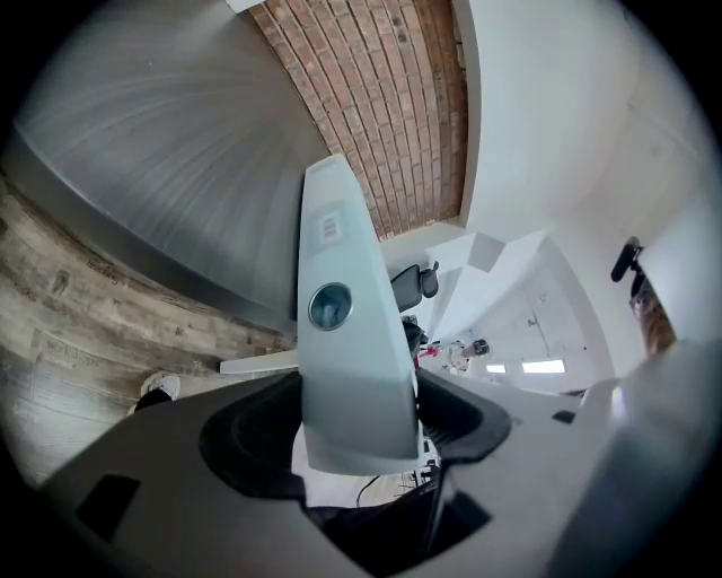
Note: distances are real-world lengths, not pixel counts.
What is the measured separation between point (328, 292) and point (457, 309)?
3124 mm

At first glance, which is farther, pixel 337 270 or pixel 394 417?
pixel 337 270

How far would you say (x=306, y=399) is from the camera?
0.097m

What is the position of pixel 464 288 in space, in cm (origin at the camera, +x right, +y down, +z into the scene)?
(129.0, 1.1, 195.5)

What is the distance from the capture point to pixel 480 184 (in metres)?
0.770

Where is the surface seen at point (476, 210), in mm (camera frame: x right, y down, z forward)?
(753, -505, 937)

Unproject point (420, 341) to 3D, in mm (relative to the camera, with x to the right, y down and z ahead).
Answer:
(369, 339, 1014)

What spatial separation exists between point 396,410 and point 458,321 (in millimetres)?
4149

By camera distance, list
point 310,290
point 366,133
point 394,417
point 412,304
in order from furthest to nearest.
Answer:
point 412,304 → point 366,133 → point 310,290 → point 394,417

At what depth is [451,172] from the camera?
82.9cm

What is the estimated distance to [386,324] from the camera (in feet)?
0.335

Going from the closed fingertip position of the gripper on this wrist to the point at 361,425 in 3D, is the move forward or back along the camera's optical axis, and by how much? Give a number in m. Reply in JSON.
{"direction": "back", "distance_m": 0.026}

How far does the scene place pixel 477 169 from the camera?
69.1 centimetres

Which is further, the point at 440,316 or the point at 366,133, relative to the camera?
the point at 440,316

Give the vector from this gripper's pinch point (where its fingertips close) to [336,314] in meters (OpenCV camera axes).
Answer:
(-0.024, -0.036, 0.000)

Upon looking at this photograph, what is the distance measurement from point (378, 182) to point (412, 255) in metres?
0.540

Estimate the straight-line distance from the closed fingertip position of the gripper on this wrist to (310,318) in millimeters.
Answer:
53

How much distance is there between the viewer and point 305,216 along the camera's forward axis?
0.494ft

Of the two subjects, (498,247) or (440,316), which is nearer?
(498,247)

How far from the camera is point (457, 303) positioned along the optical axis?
7.870ft

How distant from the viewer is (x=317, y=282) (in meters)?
0.121

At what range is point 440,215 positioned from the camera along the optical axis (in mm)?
1123

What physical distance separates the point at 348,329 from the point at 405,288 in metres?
1.145

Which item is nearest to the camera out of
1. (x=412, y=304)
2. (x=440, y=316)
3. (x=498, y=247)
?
(x=498, y=247)

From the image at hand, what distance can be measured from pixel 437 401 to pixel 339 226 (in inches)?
5.47

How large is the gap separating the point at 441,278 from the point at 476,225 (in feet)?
3.699

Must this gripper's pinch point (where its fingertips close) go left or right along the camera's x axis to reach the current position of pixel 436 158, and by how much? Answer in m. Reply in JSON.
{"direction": "right", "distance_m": 0.398}
